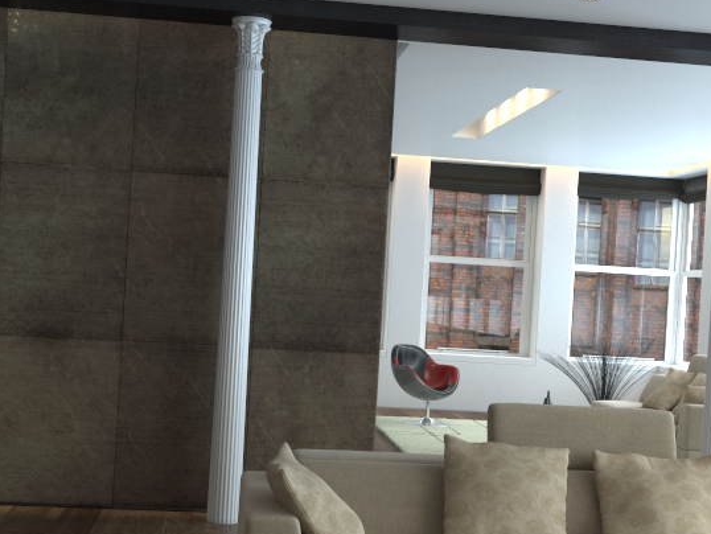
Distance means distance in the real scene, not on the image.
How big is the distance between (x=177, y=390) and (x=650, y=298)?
905 cm

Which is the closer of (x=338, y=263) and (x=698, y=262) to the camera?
(x=338, y=263)

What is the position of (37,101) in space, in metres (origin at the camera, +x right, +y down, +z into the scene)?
(-1.86, -0.97, 6.88)

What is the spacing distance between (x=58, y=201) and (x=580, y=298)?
8938mm

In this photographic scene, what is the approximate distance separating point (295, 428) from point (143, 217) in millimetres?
1551

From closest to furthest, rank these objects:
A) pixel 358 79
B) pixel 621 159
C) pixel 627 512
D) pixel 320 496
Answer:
1. pixel 320 496
2. pixel 627 512
3. pixel 358 79
4. pixel 621 159

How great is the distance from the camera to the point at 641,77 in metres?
8.33

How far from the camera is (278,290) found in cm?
703

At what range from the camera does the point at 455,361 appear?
46.0 feet

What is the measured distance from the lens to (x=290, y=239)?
7038 mm

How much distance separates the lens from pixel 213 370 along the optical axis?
6.98 m

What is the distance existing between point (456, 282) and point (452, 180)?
1.24 m

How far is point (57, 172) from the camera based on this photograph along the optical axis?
6890 mm

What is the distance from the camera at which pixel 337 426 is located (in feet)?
23.1

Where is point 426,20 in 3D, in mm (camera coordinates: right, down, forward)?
(402, -1401, 6711)

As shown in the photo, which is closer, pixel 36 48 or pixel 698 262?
pixel 36 48

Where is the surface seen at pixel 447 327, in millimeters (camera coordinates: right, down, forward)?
(1127, 739, 14359)

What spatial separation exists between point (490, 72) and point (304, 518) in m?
5.13

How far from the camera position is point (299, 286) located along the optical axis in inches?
277

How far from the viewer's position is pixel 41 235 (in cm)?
687

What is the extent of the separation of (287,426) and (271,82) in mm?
2060

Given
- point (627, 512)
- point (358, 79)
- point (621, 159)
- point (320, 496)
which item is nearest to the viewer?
point (320, 496)

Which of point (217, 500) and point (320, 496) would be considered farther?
point (217, 500)
